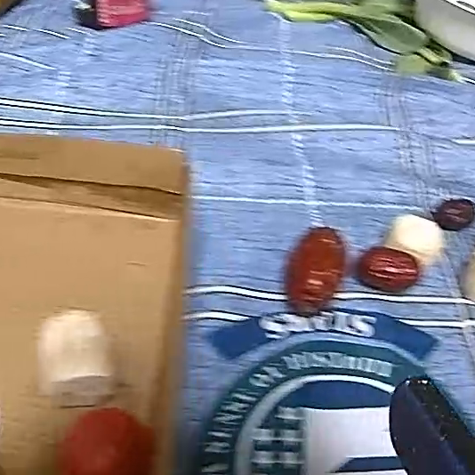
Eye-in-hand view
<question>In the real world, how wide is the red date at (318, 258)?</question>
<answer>Somewhere near 0.027m.</answer>
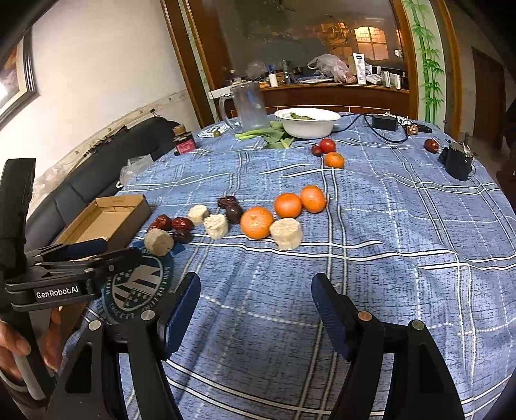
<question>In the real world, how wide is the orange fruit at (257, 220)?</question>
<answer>Somewhere near 0.033m.</answer>
